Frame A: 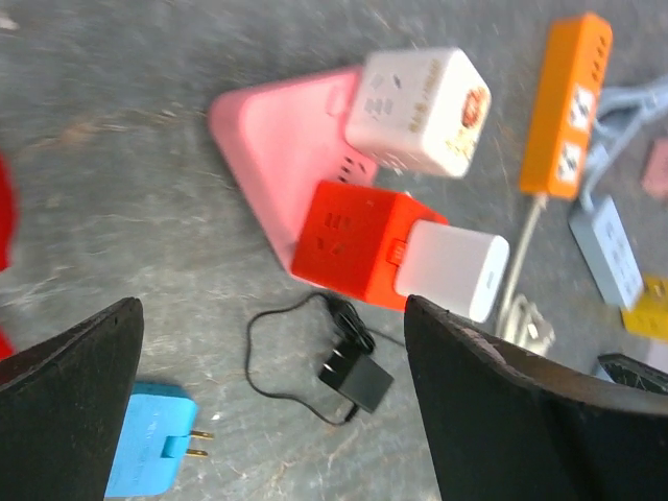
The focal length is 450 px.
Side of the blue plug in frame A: left.
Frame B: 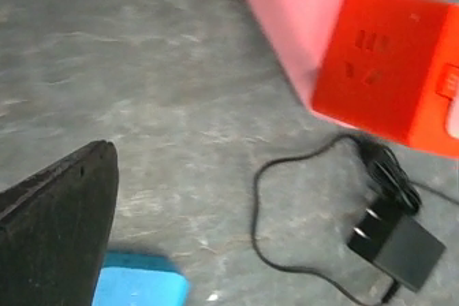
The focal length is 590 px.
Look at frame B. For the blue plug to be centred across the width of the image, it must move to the right.
